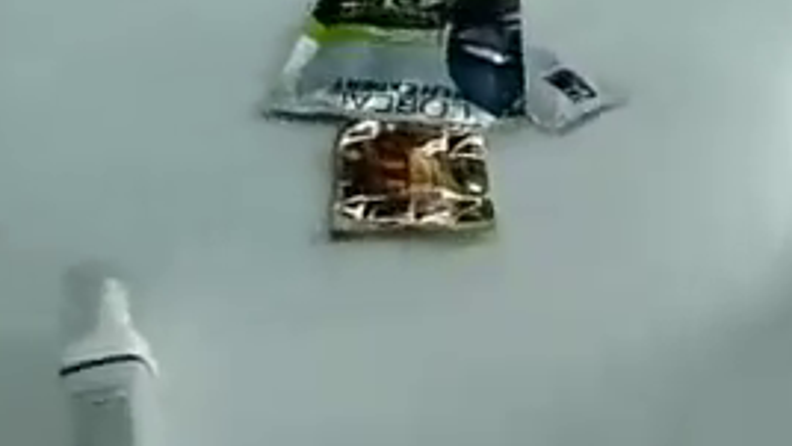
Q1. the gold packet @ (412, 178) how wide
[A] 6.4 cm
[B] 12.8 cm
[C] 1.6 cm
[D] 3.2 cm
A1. [A] 6.4 cm

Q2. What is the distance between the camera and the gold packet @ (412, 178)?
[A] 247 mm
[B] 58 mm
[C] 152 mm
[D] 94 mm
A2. [A] 247 mm

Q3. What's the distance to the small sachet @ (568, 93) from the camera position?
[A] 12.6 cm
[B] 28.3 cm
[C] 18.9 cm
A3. [B] 28.3 cm

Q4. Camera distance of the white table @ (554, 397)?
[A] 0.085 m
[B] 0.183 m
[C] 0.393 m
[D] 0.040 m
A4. [B] 0.183 m

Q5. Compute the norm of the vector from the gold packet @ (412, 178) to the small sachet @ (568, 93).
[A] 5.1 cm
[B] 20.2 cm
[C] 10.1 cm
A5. [C] 10.1 cm

